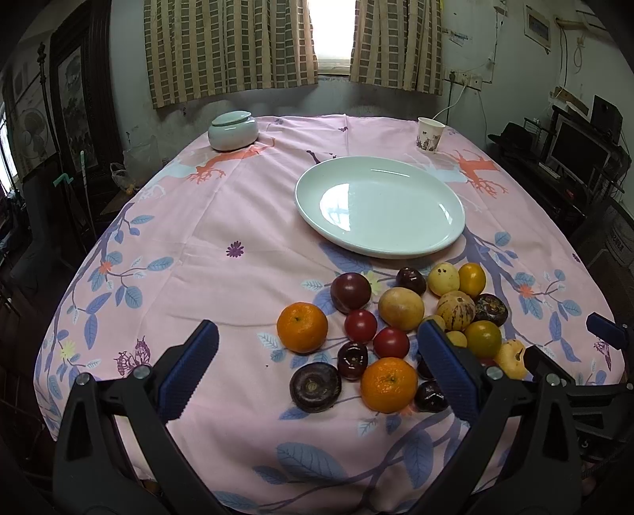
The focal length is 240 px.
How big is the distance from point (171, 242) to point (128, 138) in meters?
1.503

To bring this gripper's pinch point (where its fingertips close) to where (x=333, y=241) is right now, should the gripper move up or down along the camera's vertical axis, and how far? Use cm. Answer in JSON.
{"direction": "up", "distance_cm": 4.6}

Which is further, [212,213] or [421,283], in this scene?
[212,213]

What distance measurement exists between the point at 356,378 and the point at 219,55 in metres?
1.397

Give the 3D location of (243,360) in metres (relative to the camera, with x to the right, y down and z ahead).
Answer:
(-0.068, 0.100, 0.201)

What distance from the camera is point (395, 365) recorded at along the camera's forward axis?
0.164 metres

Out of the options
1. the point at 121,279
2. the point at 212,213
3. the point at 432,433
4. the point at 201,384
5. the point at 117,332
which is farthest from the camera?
the point at 212,213

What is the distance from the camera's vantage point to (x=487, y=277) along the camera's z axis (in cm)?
26.1

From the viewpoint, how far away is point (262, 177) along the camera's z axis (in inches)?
17.28

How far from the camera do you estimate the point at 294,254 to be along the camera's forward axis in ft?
0.961

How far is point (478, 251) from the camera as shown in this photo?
0.292 meters

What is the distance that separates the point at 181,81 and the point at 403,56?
1078mm

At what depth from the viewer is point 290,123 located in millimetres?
682

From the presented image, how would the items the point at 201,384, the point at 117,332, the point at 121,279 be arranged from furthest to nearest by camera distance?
the point at 121,279
the point at 117,332
the point at 201,384

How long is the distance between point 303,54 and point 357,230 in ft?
3.453

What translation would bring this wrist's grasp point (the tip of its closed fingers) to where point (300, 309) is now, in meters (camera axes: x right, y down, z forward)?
(-0.014, 0.015, 0.074)

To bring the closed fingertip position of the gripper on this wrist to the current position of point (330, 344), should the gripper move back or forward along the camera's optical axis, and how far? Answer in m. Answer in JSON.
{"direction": "forward", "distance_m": 0.083}

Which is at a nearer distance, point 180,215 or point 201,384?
point 201,384

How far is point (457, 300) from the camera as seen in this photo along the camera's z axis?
0.677ft

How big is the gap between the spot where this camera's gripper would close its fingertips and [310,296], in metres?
0.123

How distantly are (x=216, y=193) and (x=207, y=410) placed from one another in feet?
1.165

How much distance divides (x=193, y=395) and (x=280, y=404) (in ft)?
0.261

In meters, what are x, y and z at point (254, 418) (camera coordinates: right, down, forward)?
(-0.051, 0.134, 0.158)

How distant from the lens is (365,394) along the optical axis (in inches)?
6.20

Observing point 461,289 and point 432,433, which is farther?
point 461,289

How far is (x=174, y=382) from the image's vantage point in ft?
0.213

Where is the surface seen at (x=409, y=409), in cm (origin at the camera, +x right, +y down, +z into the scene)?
(7.4, 12.7, 15.6)
